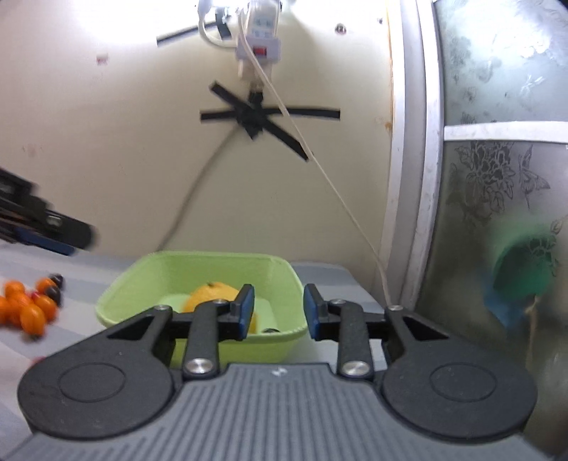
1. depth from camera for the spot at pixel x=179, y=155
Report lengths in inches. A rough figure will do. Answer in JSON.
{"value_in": 16}
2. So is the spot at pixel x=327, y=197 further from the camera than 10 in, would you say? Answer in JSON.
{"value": true}
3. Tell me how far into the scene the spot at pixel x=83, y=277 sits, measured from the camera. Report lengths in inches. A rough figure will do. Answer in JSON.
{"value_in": 13}
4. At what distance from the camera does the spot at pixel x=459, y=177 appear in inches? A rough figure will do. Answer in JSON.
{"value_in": 13}
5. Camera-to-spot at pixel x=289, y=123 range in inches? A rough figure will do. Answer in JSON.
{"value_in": 16}
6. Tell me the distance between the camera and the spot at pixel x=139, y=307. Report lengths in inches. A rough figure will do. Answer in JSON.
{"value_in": 9}
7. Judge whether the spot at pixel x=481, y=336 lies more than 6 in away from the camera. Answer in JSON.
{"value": true}
